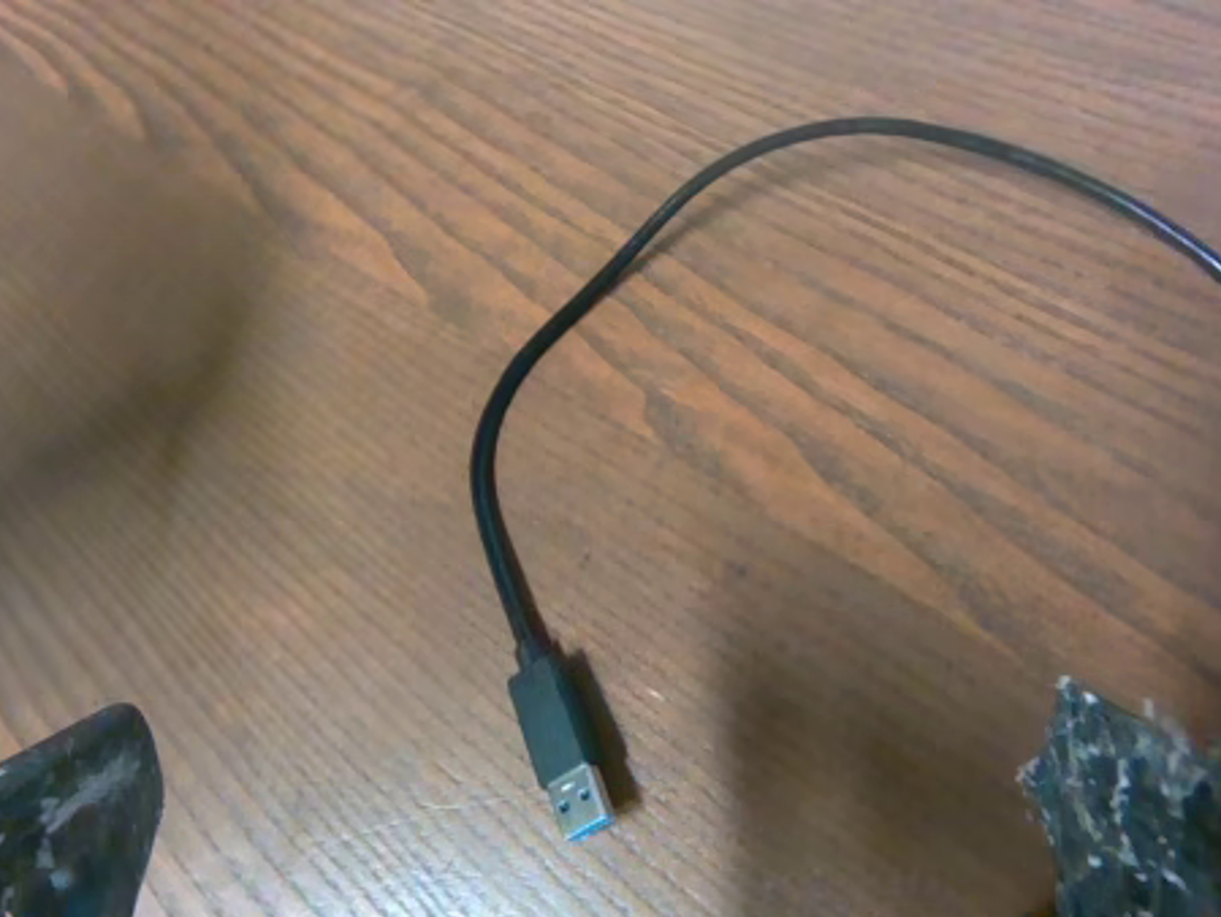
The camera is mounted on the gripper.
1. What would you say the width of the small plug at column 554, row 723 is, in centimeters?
1.5
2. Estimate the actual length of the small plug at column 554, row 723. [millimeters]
41
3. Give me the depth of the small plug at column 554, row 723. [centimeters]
19.4
